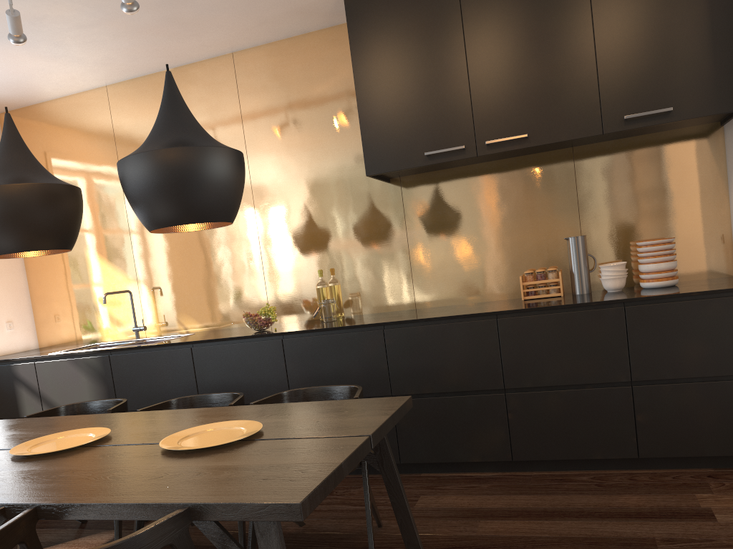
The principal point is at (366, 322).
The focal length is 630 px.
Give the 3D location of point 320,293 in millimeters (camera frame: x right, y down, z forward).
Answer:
(-308, -191, 4218)

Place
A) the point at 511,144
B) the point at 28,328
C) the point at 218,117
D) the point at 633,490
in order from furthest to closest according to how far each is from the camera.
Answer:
the point at 28,328 > the point at 218,117 > the point at 511,144 > the point at 633,490

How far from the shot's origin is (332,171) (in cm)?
425

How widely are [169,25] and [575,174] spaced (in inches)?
102

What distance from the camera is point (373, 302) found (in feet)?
14.0

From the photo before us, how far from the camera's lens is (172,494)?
167cm

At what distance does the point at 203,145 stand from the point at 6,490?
121cm

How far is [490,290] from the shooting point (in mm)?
4023

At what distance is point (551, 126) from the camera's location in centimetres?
335

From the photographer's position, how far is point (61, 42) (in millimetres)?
3841

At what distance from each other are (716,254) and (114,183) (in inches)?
163

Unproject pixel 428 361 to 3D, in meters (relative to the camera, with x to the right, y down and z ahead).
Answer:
(0.34, 0.22, 3.48)

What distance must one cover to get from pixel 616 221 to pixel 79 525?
352 cm

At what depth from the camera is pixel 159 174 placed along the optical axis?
192 cm

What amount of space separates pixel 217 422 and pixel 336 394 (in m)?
0.73

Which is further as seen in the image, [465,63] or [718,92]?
[465,63]

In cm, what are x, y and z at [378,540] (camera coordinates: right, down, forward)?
(5, 97, 280)

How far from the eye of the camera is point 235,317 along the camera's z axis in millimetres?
4614

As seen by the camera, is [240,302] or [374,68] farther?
[240,302]

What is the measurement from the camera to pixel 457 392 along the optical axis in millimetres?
3474

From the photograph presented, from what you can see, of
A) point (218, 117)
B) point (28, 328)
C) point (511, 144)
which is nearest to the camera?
point (511, 144)

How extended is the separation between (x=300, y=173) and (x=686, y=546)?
316cm

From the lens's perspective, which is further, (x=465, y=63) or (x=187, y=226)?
(x=465, y=63)
